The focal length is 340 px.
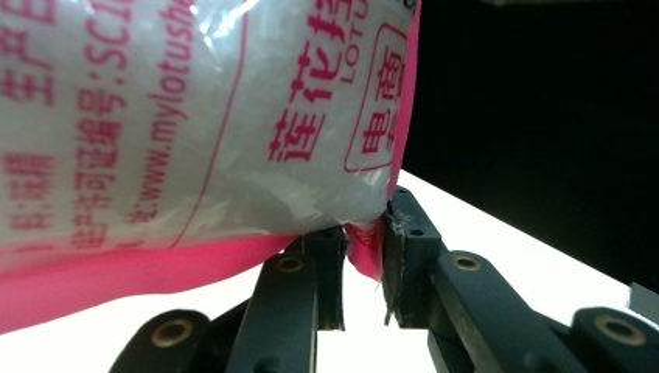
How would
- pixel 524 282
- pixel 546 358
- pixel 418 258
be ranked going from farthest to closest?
1. pixel 524 282
2. pixel 418 258
3. pixel 546 358

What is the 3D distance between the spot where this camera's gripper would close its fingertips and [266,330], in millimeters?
64

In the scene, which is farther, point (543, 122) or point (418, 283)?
point (543, 122)

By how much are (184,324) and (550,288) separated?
281mm

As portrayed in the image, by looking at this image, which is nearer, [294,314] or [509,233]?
[294,314]

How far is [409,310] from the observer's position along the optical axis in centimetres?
8.0

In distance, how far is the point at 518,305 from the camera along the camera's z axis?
0.061 m

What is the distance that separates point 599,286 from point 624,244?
6.2 cm

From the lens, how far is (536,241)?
0.314 metres

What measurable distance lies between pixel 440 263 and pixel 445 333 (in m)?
0.015

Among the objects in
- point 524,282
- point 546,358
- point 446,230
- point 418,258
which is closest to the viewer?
point 546,358

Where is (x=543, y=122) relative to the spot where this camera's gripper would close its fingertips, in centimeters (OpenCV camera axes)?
(19.9, -6.9, 21.3)

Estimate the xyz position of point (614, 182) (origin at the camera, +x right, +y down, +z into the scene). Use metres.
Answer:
(0.254, -0.003, 0.295)

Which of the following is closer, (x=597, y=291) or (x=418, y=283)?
(x=418, y=283)

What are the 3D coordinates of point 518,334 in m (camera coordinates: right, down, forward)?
(0.031, 0.024, 0.054)

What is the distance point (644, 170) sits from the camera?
281 millimetres

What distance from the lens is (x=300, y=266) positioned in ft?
0.235

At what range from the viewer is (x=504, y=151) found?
35.3cm

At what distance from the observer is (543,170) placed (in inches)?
12.99

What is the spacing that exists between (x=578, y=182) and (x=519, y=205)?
57 mm

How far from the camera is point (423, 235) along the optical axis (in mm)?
78

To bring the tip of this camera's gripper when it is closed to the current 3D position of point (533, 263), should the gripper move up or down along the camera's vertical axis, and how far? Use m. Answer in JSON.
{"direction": "down", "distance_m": 0.059}

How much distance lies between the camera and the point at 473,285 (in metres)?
0.066

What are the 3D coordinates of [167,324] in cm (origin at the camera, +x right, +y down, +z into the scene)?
(-2.8, 2.4, 5.9)

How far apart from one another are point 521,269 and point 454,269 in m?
0.240

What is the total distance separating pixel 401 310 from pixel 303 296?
2.9cm

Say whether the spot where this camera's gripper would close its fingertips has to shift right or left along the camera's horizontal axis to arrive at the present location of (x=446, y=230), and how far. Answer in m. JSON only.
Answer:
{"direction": "right", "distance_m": 0.094}
